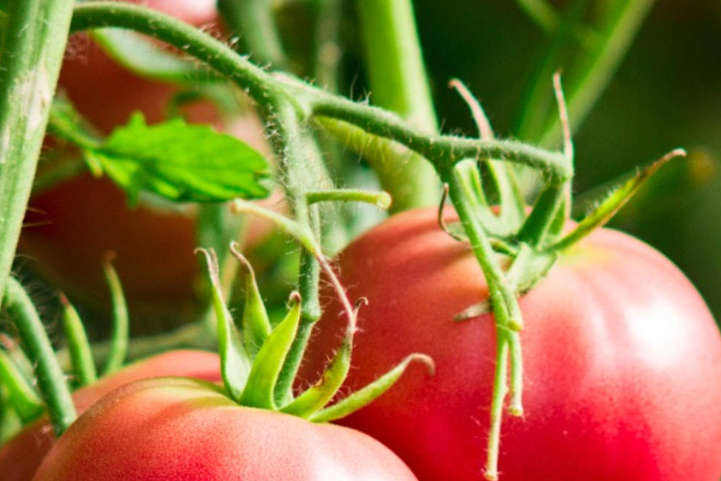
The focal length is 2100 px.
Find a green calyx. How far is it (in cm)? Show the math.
Position in the image: (281, 350)
Opposite edges: (201, 251), (362, 407)
Span in the image = √((362 − 201)² + (407 − 251)²) = 224 px
Actual span ≈ 3.9 cm
Distance = focal length × actual span ÷ span in the image = 2100 × 3.9 ÷ 224 = 36.6 cm
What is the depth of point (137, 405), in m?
0.357
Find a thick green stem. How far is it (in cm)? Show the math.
Position in the image: (313, 97)
Opposite edges: (77, 9), (561, 179)
Span in the image = √((561 − 77)² + (179 − 9)²) = 513 px
Actual span ≈ 9.0 cm
Distance = focal length × actual span ÷ span in the image = 2100 × 9.0 ÷ 513 = 36.8 cm
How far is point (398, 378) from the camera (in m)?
0.382
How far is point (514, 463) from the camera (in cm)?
38.2
